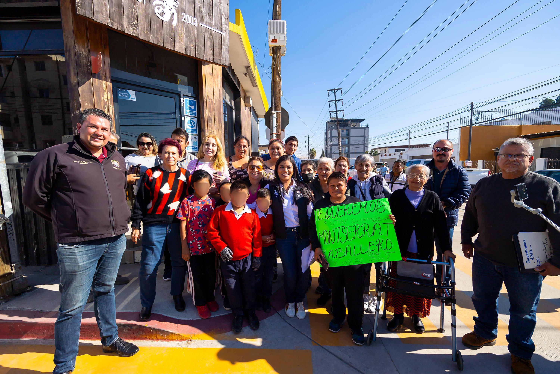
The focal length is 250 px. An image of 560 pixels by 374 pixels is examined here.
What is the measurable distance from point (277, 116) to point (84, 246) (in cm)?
571

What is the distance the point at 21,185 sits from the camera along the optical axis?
4.00 meters

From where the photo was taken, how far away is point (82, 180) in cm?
208

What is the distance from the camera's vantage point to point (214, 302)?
3137 millimetres

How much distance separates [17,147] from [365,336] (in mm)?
7111

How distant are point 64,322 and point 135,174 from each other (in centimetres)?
168

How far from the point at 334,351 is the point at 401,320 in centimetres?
91

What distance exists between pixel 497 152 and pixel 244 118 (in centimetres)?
2249

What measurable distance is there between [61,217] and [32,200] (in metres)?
0.24

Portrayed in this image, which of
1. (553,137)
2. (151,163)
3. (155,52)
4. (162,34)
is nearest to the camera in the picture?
(151,163)

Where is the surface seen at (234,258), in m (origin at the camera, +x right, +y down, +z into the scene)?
(-0.50, 0.79, 2.75)

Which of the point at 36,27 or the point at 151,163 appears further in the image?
the point at 36,27

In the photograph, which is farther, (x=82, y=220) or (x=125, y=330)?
(x=125, y=330)

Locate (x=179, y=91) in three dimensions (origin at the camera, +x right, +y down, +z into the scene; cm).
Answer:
(-228, -215, 568)

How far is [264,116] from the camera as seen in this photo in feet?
24.8

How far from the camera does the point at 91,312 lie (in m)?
2.95

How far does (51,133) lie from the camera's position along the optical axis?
5.29 m

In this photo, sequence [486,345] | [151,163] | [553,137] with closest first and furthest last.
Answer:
1. [486,345]
2. [151,163]
3. [553,137]

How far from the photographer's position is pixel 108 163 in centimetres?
229

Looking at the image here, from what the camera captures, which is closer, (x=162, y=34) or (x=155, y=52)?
(x=162, y=34)

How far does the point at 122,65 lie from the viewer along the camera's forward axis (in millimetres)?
4871

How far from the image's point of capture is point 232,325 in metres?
2.81

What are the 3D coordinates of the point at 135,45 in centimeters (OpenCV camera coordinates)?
(-291, -285, 506)
